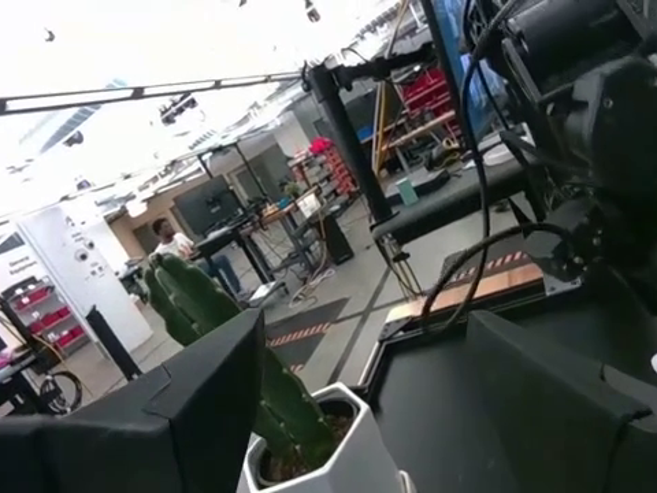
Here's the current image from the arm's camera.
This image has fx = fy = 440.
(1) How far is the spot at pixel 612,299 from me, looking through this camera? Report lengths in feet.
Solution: 2.0 ft
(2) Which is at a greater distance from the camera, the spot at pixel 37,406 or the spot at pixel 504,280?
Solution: The spot at pixel 37,406
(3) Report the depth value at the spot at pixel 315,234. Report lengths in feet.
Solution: 15.7 ft
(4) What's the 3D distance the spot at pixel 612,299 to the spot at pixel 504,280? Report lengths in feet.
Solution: 0.7 ft
